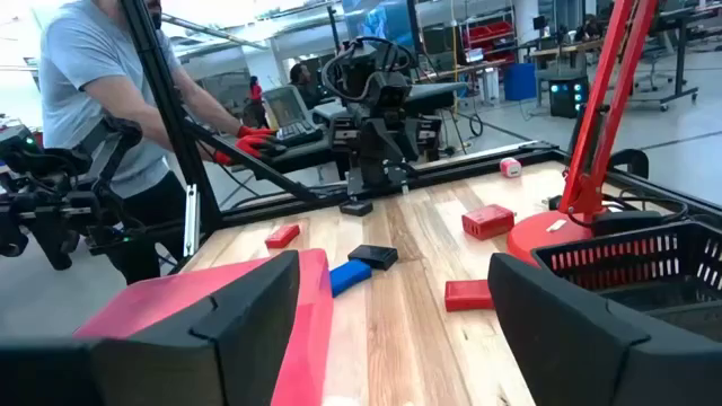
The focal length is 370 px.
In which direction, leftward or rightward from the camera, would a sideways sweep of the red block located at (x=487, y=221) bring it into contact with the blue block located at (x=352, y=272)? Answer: leftward
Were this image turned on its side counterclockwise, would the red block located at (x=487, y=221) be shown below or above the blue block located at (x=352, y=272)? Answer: above
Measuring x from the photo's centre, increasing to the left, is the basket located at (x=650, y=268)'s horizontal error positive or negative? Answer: negative
